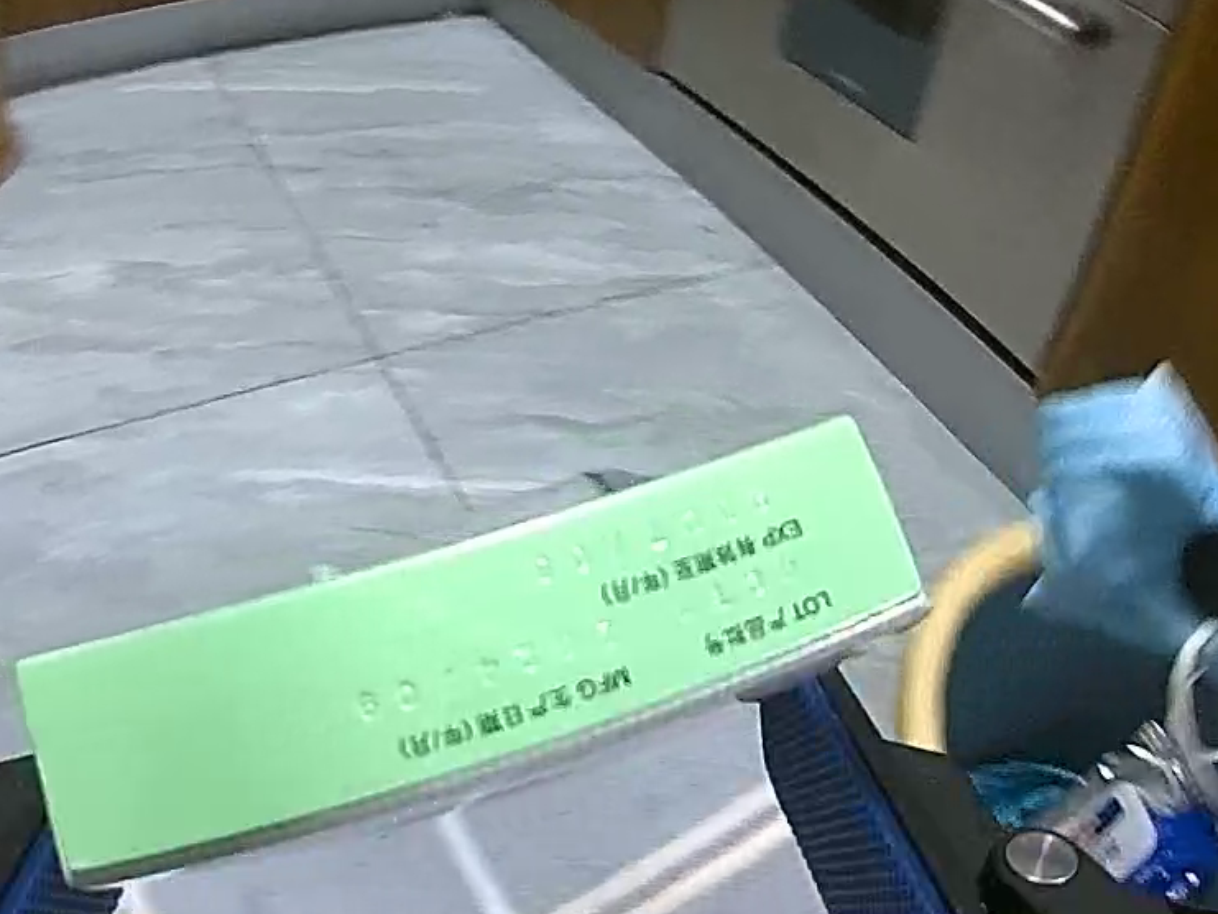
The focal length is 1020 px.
[request] If you cropped rows off the top of the photo one at a time, which of the mask or the plastic bottle at pixel (1139, 811) would disappear first?
[reply] the mask
[request] Which side of the photo is the mask on, right or left?
[reply] right
[request] To centre the mask in view, should the wrist camera pan right or left?
[reply] right
[request] To group a napkin with the plastic bottle at pixel (1139, 811), which side of the photo, right or left, should it be placed on?
[reply] right
[request] To bring the camera into contact with one of the mask or the plastic bottle at pixel (1139, 811), which needs more travel?
[reply] the plastic bottle
